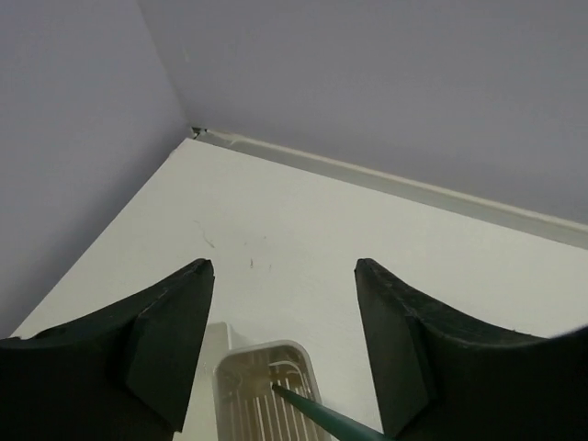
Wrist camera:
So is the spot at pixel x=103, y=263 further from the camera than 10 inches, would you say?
yes
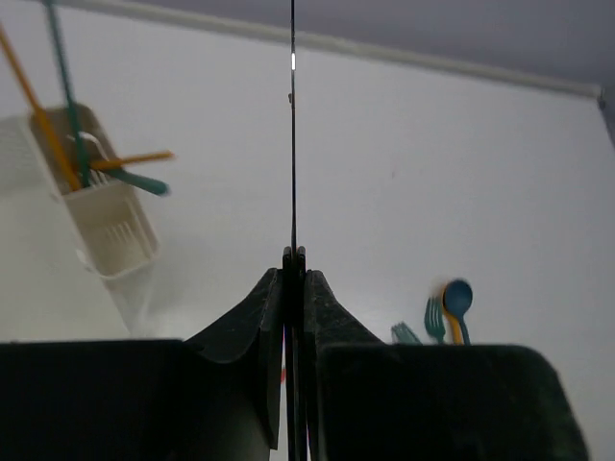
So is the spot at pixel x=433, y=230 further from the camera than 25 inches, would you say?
no
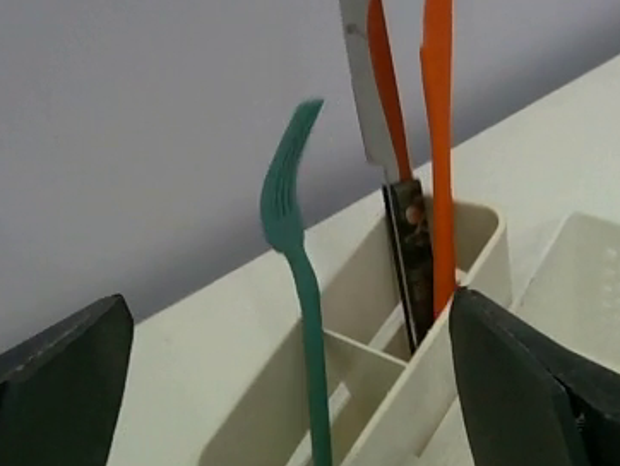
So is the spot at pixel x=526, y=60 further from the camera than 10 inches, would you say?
yes
